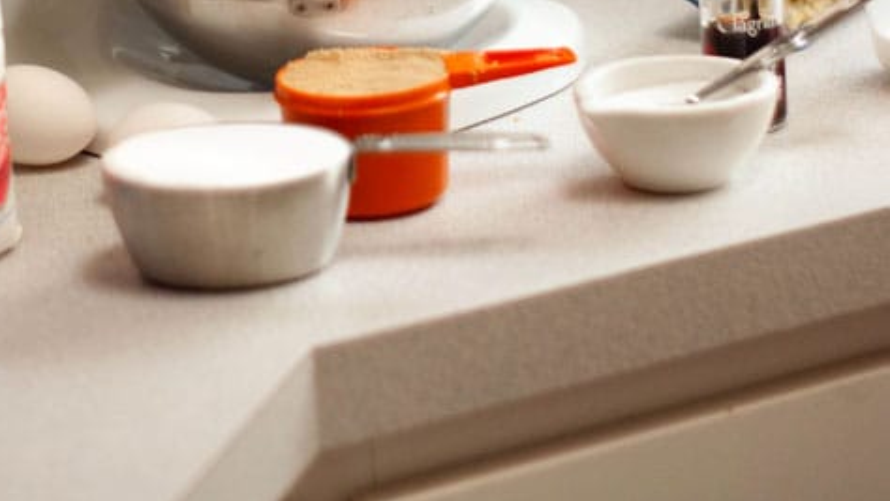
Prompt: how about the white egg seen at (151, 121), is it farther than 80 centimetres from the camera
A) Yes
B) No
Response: A

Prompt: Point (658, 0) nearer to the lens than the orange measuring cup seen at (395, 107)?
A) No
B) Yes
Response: A

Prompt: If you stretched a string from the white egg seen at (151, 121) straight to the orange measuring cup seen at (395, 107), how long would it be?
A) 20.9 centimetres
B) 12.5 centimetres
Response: B

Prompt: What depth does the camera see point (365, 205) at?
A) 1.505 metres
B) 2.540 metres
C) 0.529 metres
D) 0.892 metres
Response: A

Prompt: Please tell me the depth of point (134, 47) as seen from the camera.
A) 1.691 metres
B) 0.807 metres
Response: A

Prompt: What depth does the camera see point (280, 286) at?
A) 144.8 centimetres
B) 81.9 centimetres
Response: A

